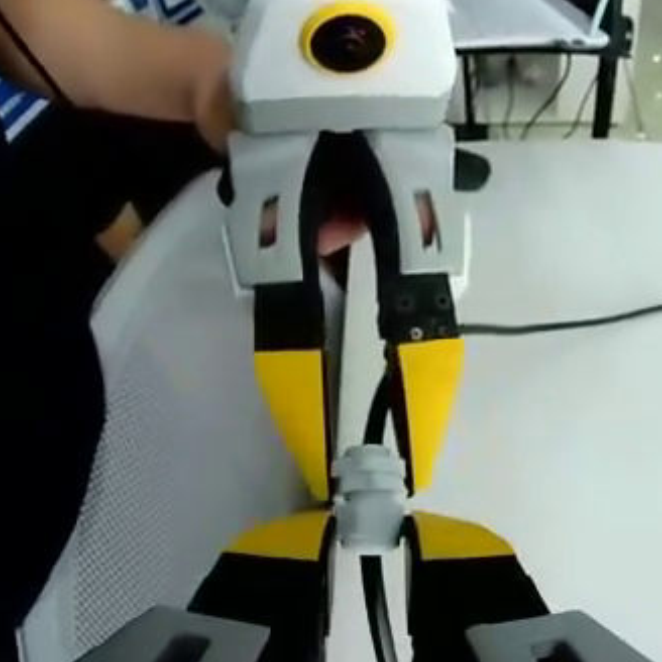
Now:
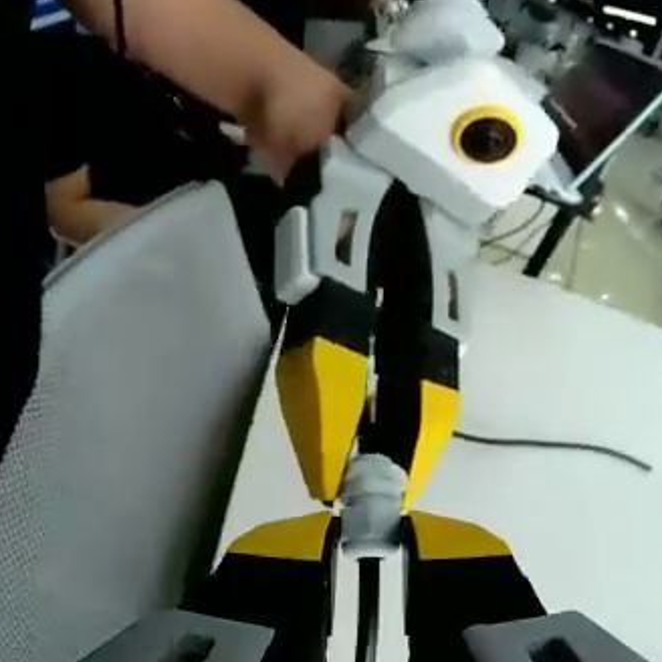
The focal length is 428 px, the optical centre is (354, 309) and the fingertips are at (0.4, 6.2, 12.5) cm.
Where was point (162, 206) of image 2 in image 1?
[166, 217]
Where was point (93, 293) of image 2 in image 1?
[141, 308]
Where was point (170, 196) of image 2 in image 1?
[172, 204]
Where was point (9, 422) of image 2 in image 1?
[95, 445]
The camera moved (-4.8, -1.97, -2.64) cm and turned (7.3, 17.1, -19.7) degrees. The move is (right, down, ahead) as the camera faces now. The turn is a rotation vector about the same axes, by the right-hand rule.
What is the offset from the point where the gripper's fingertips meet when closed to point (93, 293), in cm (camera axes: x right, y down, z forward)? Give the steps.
Same point in image 1: (141, 308)
Lens distortion: large, but it mostly cancels out here
Corrected for the turn = (141, 308) rotated by (-7.3, -17.1, 19.7) degrees = (-42, 255)
Disparity in x = -42 - 93 = -135 px
Pixels from centre = -42 - 354 = -396 px
Depth = (focal length * move right - pixels from centre * move ahead) / disparity = (428 * (-4.8) - (-396) * (-2.64)) / (-135) = (-2054.4 - 1045.44) / (-135) = -3099.84 / (-135) = 23.0 cm
Right of the camera ~ -16.2 cm
Down from the camera ~ -1.0 cm
Offset = (right, down, depth) - fingertips = (-16.2, -1.0, 23.0) - (0.4, 6.2, 12.5) = (-16.6, -7.2, 10.5) cm
Between the fingers? no
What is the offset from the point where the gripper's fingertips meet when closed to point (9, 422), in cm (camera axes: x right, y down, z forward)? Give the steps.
Same point in image 1: (95, 445)
Lens distortion: large, but it mostly cancels out here
Corrected for the turn = (95, 445) rotated by (-7.3, -17.1, 19.7) degrees = (-202, 401)
Disparity in x = -202 - 9 = -211 px
Pixels from centre = -202 - 354 = -556 px
Depth = (focal length * move right - pixels from centre * move ahead) / disparity = (428 * (-4.8) - (-556) * (-2.64)) / (-211) = (-2054.4 - 1467.84) / (-211) = -3522.24 / (-211) = 16.7 cm
Right of the camera ~ -18.5 cm
Down from the camera ~ 6.0 cm
Offset = (right, down, depth) - fingertips = (-18.5, 6.0, 16.7) - (0.4, 6.2, 12.5) = (-18.9, -0.2, 4.2) cm
Between the fingers? no
